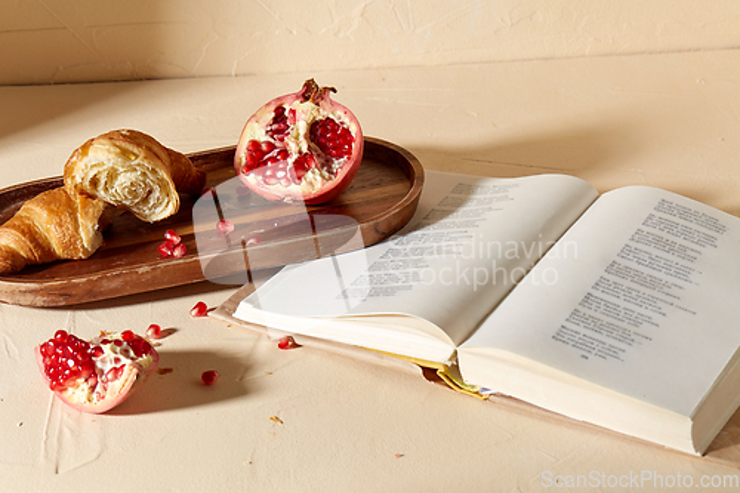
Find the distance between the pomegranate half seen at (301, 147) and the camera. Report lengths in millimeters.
678
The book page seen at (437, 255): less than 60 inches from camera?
yes
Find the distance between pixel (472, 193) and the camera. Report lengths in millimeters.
704
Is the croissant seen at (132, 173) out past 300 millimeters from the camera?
yes
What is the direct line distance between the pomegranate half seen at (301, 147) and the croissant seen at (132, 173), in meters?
0.108
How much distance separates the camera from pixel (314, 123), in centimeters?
68.8
